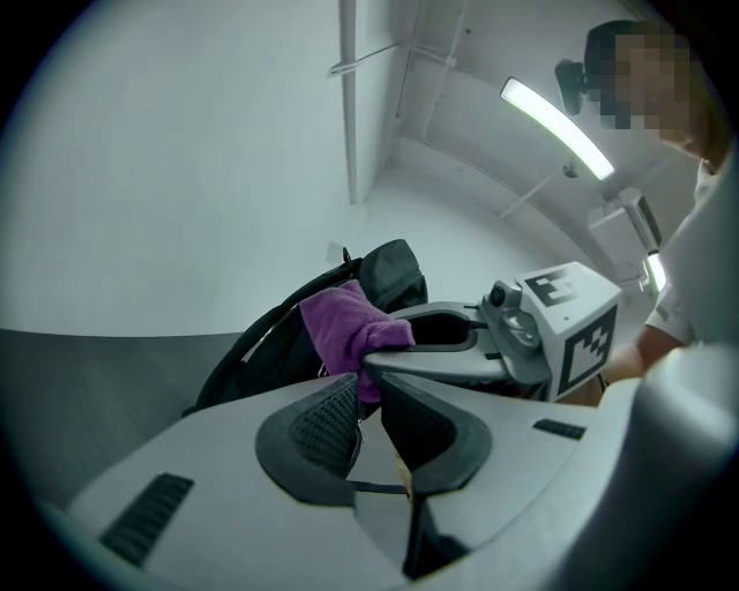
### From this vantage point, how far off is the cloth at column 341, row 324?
~0.13 meters

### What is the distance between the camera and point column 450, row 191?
~2.03 meters

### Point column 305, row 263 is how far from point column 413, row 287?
~1.15 meters

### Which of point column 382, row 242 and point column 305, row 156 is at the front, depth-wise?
point column 305, row 156

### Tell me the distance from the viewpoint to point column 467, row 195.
~2.02 meters

